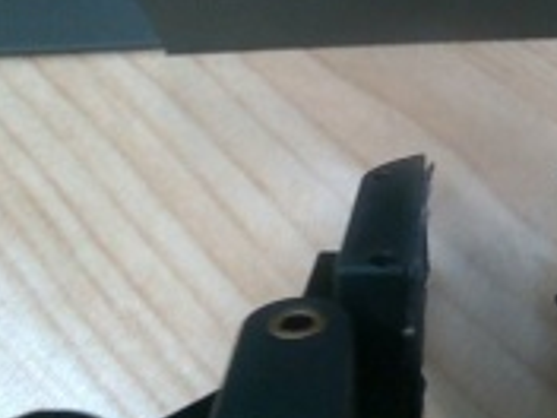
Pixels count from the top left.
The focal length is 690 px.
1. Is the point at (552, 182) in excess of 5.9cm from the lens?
yes
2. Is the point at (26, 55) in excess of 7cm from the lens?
yes
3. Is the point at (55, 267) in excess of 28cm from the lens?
no
